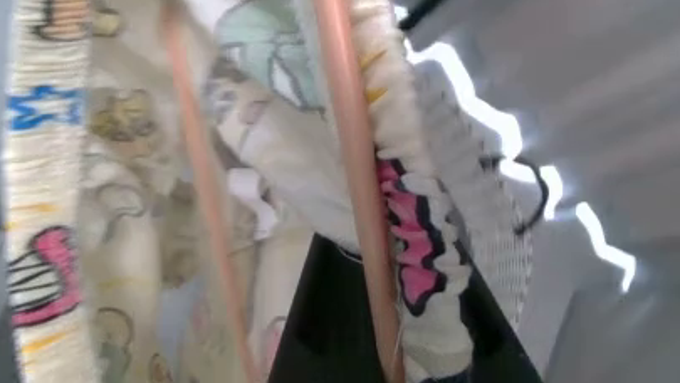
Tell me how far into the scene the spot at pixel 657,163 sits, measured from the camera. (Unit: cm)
135
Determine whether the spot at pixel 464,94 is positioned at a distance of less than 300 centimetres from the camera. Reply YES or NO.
YES
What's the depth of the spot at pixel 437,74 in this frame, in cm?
152
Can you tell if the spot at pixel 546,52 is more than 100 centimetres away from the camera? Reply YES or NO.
YES
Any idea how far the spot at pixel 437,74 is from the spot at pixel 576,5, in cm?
42
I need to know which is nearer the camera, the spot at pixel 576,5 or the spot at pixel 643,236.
spot at pixel 576,5
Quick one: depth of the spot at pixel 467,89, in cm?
153
